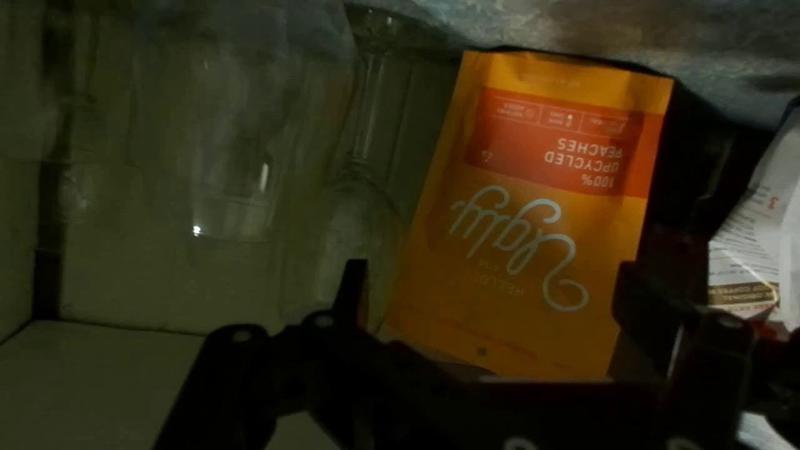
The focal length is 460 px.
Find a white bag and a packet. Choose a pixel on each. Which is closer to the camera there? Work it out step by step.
White bag: at (750, 250), depth ≈ 20.8 cm
Packet: at (524, 250), depth ≈ 25.9 cm
Depths: 20.8 < 25.9
Closer to the camera: white bag
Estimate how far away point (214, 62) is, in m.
0.182
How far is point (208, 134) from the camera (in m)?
0.188
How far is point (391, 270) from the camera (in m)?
0.293
